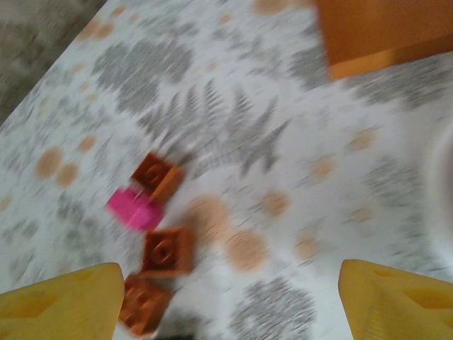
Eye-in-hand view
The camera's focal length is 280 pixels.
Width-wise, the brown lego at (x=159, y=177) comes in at 4 centimeters.
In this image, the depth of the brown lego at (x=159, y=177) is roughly 22 centimeters.
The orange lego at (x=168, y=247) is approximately 4 centimeters in width.
